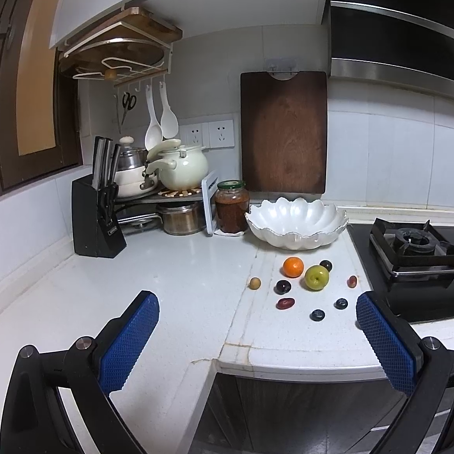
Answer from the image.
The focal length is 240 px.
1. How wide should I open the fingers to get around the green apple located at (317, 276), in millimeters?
It's about 48 millimeters across.
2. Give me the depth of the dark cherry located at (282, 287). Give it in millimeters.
443 millimeters.
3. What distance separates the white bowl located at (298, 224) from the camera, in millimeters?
Its depth is about 741 millimeters.
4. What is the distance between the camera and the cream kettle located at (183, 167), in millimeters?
Close to 662 millimeters.
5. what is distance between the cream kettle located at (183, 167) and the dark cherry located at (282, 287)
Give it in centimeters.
Close to 45 centimeters.
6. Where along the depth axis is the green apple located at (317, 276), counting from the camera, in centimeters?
It's about 44 centimeters away.
